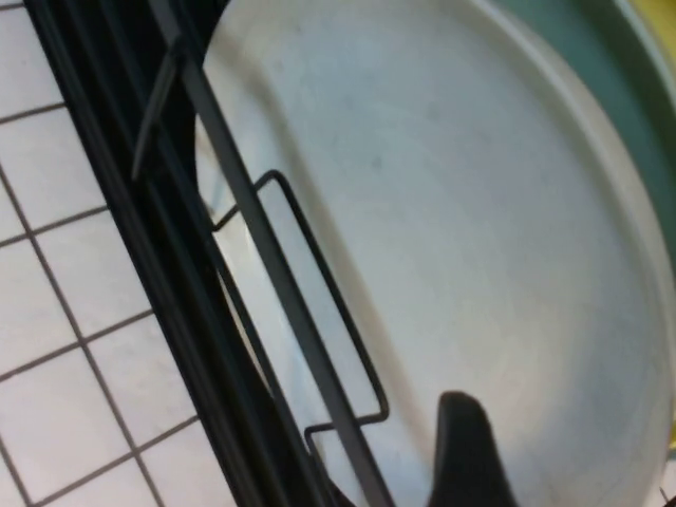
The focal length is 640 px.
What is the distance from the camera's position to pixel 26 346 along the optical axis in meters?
0.35

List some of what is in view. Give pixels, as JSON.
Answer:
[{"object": "white plate", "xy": [454, 210]}]

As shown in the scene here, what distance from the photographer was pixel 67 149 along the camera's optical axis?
0.38 meters

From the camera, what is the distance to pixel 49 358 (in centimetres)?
35.3

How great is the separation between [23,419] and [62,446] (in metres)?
0.03

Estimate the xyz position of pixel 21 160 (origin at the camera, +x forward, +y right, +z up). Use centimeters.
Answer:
(36.5, -17.4, 5.7)

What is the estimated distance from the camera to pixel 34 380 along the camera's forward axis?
13.72 inches

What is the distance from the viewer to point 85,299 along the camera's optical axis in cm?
36.7

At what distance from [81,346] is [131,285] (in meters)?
0.04

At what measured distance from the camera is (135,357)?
373 millimetres

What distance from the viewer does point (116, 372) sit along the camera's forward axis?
1.206ft

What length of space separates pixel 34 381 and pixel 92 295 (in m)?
0.06

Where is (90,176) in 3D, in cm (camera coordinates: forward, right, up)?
(38.0, -14.1, 5.0)

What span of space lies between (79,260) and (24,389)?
0.249ft

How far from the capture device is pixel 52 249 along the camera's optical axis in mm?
364
